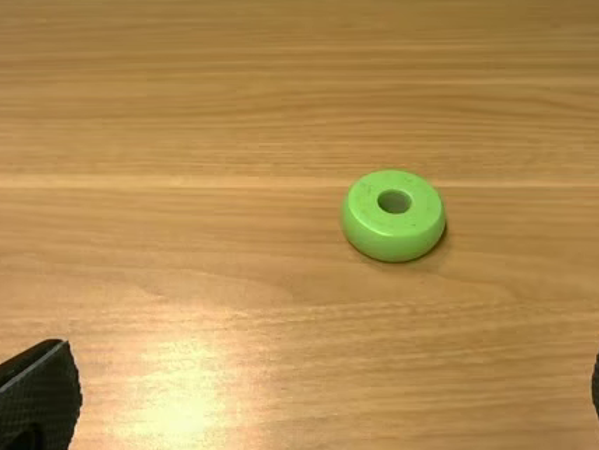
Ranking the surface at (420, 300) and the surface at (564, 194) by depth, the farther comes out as the surface at (564, 194).
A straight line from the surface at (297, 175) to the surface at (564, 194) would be 15 centimeters long.
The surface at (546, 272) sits 26 centimeters from the camera.
